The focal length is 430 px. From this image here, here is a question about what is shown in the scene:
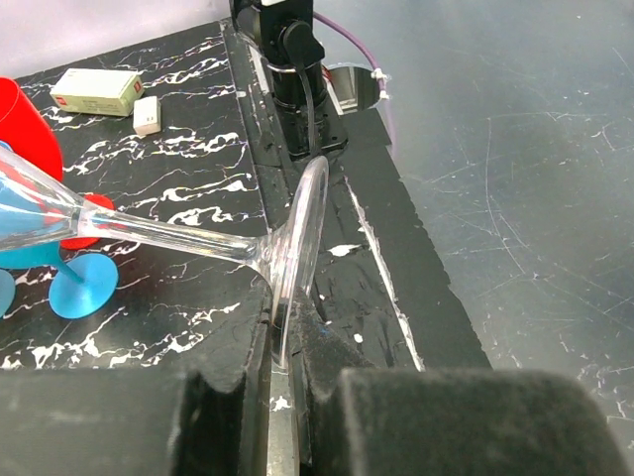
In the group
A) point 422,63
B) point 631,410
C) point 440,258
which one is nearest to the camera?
point 631,410

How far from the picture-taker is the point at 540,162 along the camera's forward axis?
1.506 ft

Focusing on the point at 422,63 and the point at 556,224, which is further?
the point at 422,63

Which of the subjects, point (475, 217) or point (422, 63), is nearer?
point (475, 217)

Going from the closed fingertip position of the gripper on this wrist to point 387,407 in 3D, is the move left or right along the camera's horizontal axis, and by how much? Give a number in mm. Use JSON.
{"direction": "right", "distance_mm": 18}

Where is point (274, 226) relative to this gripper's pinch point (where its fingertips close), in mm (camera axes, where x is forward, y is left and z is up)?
(301, 32, 31)

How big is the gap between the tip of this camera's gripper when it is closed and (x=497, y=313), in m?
0.284

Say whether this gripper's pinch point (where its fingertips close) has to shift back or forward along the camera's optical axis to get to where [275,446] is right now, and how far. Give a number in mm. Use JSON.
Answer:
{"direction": "forward", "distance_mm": 182}

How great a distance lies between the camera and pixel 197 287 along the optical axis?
414 mm

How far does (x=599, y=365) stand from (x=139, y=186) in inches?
18.98

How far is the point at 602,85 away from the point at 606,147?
9.7 cm

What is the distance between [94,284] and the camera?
0.422 m

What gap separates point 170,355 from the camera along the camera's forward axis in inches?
14.87

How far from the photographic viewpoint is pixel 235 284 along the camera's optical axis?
41.3 centimetres

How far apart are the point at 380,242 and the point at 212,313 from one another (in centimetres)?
17.5

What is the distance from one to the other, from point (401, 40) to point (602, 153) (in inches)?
11.32

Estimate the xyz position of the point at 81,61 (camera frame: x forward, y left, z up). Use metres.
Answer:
(0.654, 0.375, 0.281)

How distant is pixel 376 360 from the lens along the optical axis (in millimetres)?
364

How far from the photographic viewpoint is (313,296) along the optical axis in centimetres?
40.4

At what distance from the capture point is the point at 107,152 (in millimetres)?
531

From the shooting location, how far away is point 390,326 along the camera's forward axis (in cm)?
37.6

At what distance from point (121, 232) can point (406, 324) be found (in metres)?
0.280

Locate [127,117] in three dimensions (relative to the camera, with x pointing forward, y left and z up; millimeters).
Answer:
(563, 258, 163)

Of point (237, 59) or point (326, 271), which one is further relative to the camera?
point (237, 59)

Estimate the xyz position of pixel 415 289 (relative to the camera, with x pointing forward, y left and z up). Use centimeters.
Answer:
(39.1, -8.8, -4.6)

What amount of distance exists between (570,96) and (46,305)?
24.29 inches

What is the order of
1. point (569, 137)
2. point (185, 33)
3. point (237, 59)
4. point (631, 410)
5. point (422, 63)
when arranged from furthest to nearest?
point (185, 33) → point (237, 59) → point (422, 63) → point (569, 137) → point (631, 410)
